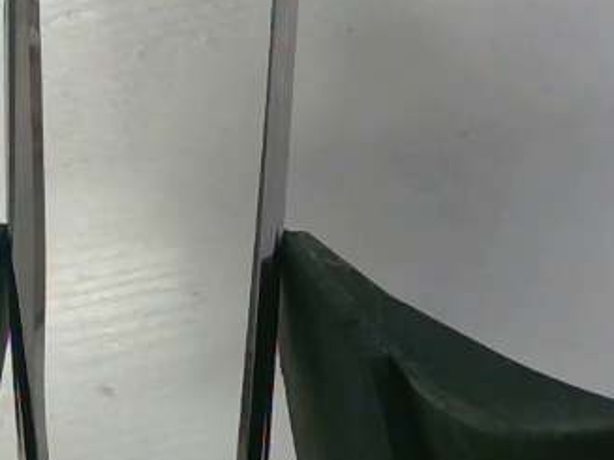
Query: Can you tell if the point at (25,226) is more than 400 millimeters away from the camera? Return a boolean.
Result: False
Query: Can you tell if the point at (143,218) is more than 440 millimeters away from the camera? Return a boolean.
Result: False
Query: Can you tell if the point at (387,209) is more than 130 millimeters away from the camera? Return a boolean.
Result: True
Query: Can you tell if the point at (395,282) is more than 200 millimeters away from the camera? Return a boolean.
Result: True
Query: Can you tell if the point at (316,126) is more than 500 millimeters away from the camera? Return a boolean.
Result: False
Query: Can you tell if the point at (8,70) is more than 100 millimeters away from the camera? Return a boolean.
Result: True
